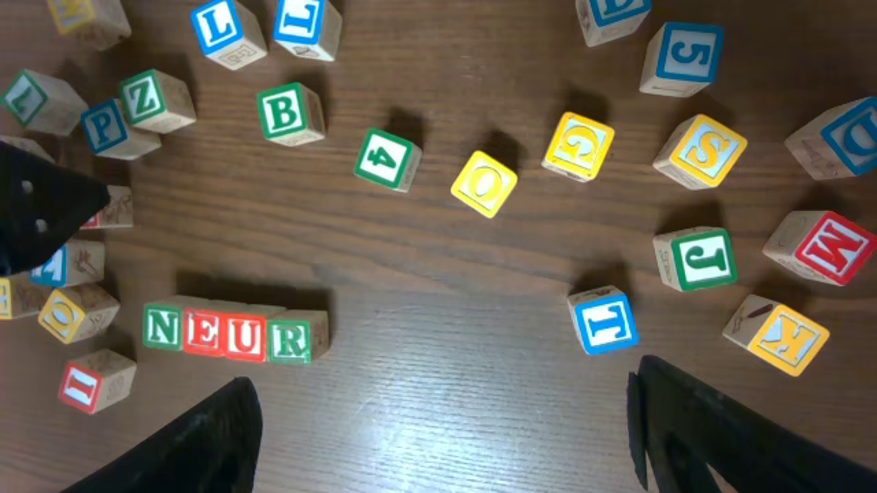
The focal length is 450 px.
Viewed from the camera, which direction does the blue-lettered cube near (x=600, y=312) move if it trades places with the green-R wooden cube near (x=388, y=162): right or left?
left
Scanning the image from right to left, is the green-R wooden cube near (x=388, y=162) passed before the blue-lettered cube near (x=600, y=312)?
no
